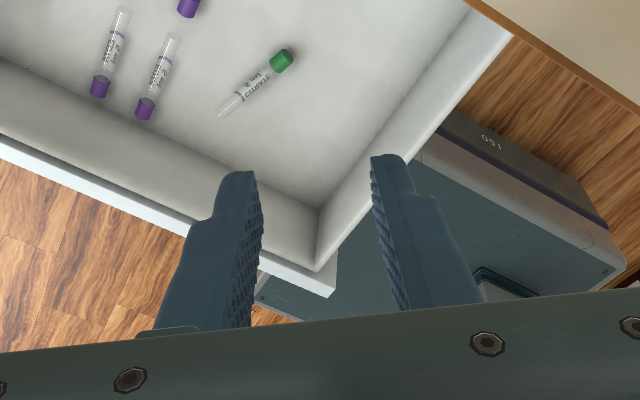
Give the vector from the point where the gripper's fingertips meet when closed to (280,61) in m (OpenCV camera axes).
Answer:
(-0.034, -0.121, 0.284)

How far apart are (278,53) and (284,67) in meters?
0.01

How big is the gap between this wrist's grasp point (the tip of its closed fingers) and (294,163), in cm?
37.2

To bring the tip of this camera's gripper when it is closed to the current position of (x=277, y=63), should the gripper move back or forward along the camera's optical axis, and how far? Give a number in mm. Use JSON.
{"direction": "forward", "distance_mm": 286}

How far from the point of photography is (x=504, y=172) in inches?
32.01

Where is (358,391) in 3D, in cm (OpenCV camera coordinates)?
(0.5, 2.5, 6.5)

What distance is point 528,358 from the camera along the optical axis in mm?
66

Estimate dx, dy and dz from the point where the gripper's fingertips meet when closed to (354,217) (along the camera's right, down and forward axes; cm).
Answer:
(3.3, 1.9, 29.5)

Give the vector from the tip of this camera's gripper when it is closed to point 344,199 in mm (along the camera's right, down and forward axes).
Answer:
(26, 3, 342)

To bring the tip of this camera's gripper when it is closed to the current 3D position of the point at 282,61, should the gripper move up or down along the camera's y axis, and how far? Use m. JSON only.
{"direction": "up", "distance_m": 0.121}

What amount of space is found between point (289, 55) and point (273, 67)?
1.8 centimetres

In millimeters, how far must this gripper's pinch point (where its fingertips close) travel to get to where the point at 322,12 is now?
315

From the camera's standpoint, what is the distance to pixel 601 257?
808mm

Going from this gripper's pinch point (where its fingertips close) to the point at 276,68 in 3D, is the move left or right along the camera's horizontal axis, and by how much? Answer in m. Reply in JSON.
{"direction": "left", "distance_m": 0.038}

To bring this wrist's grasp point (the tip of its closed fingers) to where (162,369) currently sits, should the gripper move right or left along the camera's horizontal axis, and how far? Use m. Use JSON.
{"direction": "left", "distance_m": 0.021}

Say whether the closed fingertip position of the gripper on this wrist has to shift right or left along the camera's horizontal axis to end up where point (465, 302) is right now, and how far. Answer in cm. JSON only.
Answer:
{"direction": "right", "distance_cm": 2.9}

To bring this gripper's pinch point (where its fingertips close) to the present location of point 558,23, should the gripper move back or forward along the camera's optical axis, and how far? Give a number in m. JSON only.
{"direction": "back", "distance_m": 0.049}

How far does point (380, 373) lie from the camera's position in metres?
0.07

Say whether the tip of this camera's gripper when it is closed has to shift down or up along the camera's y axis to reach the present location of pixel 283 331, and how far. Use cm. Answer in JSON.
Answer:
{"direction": "down", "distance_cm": 2.3}

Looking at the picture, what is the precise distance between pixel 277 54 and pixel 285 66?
1.3 centimetres
